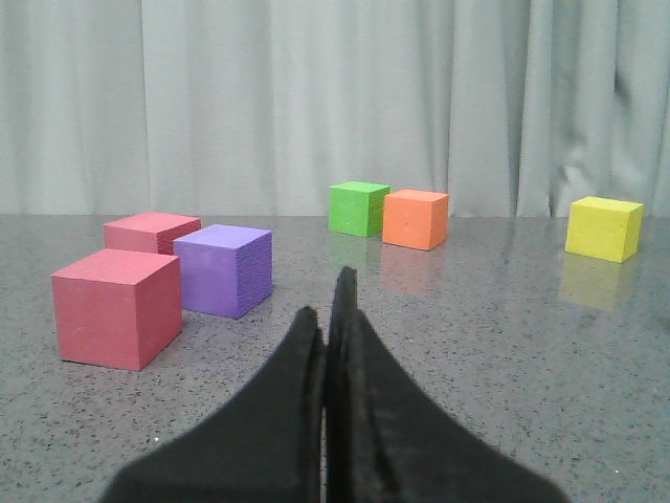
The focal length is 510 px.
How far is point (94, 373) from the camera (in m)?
0.335
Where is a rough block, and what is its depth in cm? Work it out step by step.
Location: (415, 214)
Edge pixels: (384, 217), (447, 222)
Size in the image = √((447 - 384)² + (222 - 217)²) = 63 px
Actual size ≈ 7.9 cm
Distance = focal length · actual size / size in the image = 510 · 7.9 / 63 = 64.0 cm
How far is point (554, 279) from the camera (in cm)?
52.6
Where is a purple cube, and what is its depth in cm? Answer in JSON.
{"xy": [226, 259], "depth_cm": 40.7}
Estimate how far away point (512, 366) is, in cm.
35.3
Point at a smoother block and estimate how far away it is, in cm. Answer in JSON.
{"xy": [357, 201], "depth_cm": 66.0}
